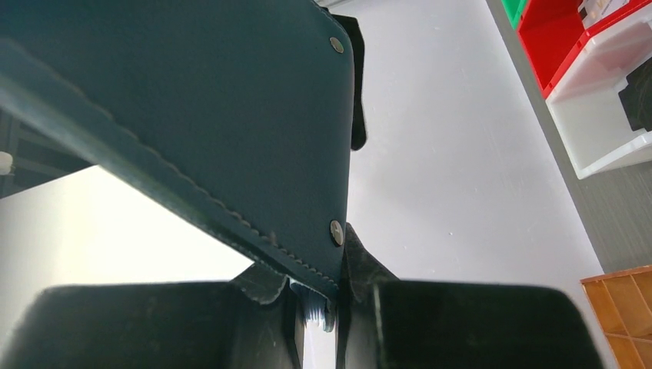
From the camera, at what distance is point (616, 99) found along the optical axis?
0.427 m

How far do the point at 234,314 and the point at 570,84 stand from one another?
503mm

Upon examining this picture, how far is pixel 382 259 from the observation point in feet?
2.420

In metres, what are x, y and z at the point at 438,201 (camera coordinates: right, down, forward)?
(0.249, 0.033, 0.733)

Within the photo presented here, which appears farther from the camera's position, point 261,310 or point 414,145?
point 414,145

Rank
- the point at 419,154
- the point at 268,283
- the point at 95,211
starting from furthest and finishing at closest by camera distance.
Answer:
1. the point at 95,211
2. the point at 419,154
3. the point at 268,283

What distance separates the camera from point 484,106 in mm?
755

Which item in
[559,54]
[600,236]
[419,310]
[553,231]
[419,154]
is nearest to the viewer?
[419,310]

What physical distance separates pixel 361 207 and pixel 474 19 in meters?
0.545

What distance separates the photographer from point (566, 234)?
25.35 inches

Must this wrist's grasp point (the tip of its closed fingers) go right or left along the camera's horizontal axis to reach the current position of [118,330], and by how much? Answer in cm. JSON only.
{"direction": "left", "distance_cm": 1.7}

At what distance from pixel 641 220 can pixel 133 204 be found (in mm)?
1165

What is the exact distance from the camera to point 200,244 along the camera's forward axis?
896 mm

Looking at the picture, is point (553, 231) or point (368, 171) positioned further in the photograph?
point (368, 171)

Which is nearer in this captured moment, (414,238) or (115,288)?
(115,288)

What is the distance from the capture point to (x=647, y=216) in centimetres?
43.8

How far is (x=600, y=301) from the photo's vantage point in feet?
1.823

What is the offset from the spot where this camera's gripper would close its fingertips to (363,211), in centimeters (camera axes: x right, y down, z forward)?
(9.0, 3.9, 63.0)

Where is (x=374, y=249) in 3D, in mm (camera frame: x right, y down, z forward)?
(111, 141, 748)

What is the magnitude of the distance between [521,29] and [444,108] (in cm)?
30.7

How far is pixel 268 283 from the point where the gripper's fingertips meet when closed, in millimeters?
72

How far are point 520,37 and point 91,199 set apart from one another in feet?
4.056

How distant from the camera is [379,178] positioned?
0.787 metres

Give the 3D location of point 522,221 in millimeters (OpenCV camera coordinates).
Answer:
(401, 72, 673)

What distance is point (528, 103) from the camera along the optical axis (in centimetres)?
72.6

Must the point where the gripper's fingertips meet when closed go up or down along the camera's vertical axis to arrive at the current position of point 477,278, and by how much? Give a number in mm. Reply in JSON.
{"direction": "down", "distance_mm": 169}

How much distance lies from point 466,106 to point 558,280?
408 millimetres
